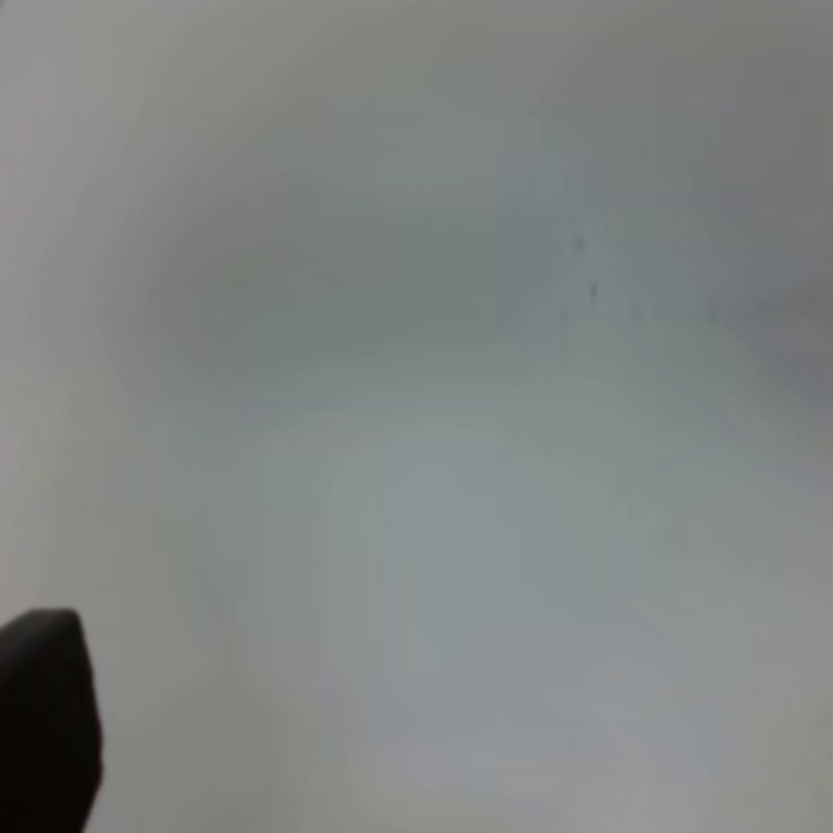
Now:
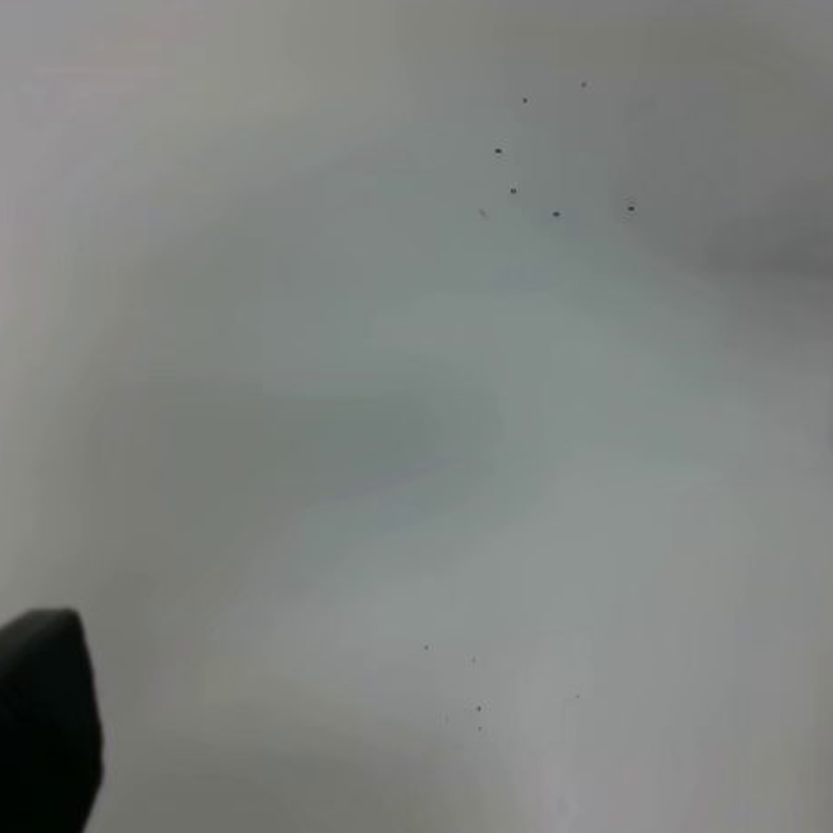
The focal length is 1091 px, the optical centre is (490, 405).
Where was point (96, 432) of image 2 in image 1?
[190, 556]
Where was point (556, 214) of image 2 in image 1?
[632, 315]
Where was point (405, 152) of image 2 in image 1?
[480, 245]
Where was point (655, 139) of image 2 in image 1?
[733, 228]
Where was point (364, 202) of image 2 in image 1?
[440, 303]
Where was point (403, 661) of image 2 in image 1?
[486, 801]
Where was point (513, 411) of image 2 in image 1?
[589, 534]
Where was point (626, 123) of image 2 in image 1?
[703, 210]
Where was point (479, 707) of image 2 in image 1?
out of view
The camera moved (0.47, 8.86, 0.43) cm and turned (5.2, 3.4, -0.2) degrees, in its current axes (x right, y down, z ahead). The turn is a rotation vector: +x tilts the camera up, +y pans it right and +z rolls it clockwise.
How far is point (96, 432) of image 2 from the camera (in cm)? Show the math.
In image 1: (190, 556)
Lens distortion: small
Without the rotation = (190, 556) rotated by (-5.2, -3.4, 0.2) degrees = (113, 661)
Shift in y = 661 − 432 = 229 px
Pixels from centre = 661 − 405 = 256 px
Depth = (focal length × move down − pixels from centre × move ahead) / shift = (1091 × 8.86 − 256 × 0.43) / 229 = (9666.26 − 110.08) / 229 = 9556.18 / 229 = 41.7 cm
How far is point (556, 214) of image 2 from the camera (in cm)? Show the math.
In image 1: (632, 315)
Lens distortion: small
Without the rotation = (632, 315) rotated by (-5.2, -3.4, 0.2) degrees = (566, 415)
Shift in y = 415 − 214 = 201 px
Pixels from centre = 415 − 405 = 10 px
Depth = (focal length × move down − pixels from centre × move ahead) / shift = (1091 × 8.86 − 10 × 0.43) / 201 = (9666.26 − 4.3) / 201 = 9661.96 / 201 = 48.1 cm
